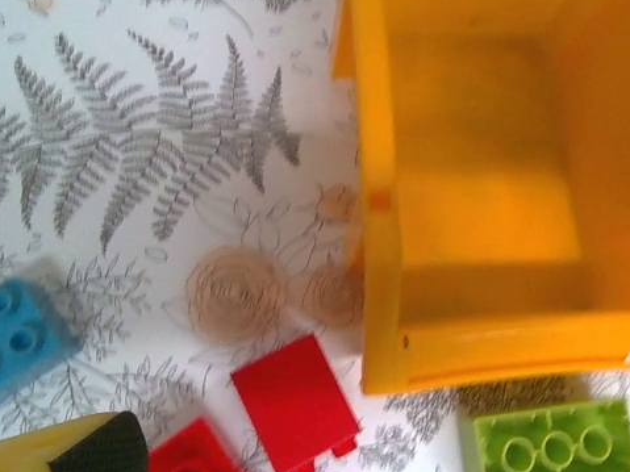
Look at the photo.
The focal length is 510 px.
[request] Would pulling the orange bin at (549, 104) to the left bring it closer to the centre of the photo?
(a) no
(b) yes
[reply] b
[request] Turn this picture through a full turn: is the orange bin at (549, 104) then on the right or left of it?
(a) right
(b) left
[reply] a
